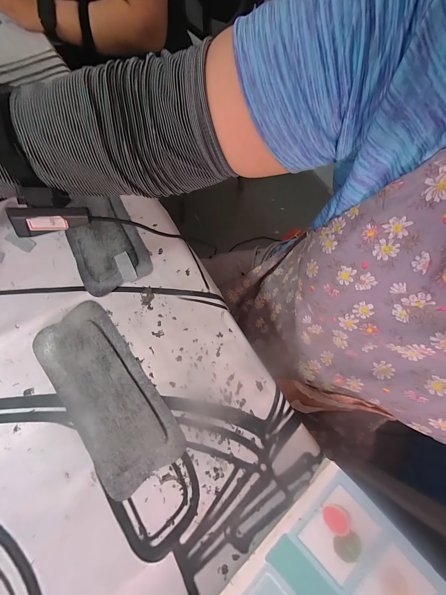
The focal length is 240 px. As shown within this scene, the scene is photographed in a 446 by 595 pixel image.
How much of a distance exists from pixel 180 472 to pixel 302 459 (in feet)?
0.467

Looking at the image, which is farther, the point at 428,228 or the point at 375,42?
the point at 428,228

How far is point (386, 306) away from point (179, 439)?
10.56 inches

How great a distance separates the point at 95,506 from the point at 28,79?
0.759 metres

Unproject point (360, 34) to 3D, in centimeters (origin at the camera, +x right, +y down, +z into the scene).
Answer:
(7.8, -14.8, 13.5)

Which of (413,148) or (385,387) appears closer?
(413,148)

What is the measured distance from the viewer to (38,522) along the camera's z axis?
255mm

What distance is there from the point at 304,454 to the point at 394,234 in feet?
0.833

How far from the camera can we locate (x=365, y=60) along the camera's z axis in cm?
14.1

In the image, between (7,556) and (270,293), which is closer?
(7,556)

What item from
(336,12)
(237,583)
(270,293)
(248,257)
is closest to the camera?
(336,12)

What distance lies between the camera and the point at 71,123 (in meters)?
0.205

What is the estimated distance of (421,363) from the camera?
24.1 centimetres

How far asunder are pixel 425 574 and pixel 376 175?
1.294 ft

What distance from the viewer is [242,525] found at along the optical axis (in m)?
0.260

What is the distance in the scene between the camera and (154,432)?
0.922 ft

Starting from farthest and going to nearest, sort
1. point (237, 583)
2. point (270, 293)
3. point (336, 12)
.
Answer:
point (270, 293)
point (237, 583)
point (336, 12)

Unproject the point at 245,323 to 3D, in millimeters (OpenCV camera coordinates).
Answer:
(49, 57, 516)

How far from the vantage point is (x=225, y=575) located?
242 mm

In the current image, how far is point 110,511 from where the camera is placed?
0.257 meters

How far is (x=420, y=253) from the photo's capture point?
193 mm

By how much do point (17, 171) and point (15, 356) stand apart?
0.743 feet

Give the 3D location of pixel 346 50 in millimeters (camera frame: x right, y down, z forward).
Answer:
(72, -144, 140)
